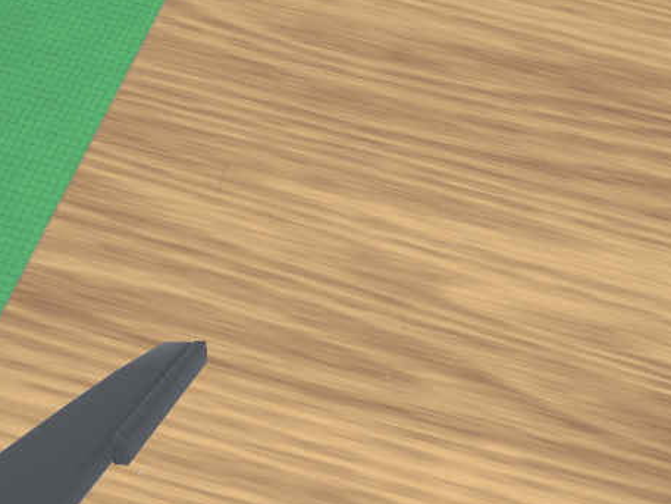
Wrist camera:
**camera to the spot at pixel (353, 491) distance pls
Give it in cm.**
23.7 centimetres

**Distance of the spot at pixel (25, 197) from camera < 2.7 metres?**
Yes

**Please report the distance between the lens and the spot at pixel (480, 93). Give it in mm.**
284 millimetres

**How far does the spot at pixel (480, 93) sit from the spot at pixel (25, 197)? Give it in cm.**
121.9 centimetres

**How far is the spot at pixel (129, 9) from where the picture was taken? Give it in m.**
1.494 metres

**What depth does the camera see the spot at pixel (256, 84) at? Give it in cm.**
29.2 centimetres

